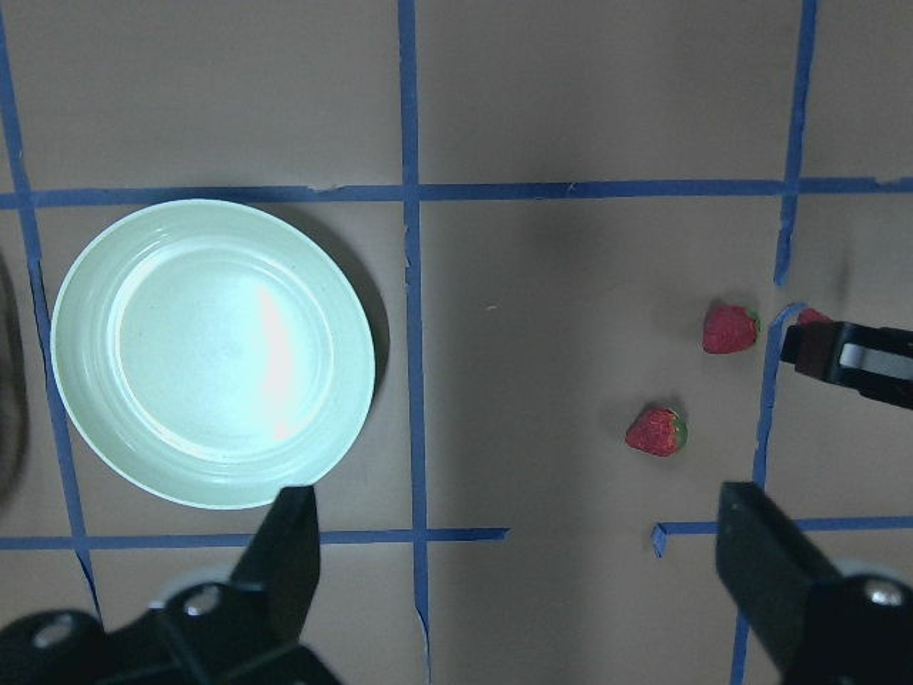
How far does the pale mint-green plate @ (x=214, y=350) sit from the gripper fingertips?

33.0 centimeters.

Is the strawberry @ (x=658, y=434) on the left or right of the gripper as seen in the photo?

Right.

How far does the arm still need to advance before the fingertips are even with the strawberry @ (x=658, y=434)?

26.7 centimeters.

